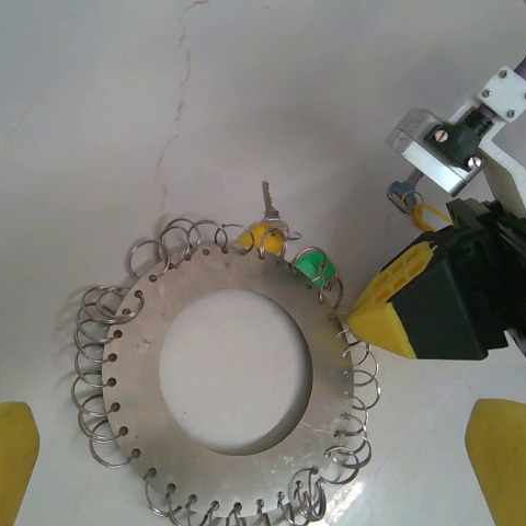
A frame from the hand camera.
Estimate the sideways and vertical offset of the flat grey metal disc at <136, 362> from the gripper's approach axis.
left: 5.5 cm; down: 6.3 cm

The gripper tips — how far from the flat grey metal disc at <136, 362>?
12.9 cm

